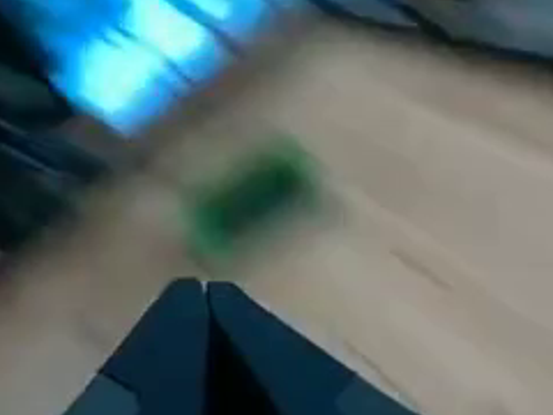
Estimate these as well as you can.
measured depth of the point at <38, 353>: 57 cm
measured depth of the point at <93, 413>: 7 cm
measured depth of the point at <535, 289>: 41 cm
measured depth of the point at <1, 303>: 65 cm
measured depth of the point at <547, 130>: 49 cm
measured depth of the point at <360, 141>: 57 cm
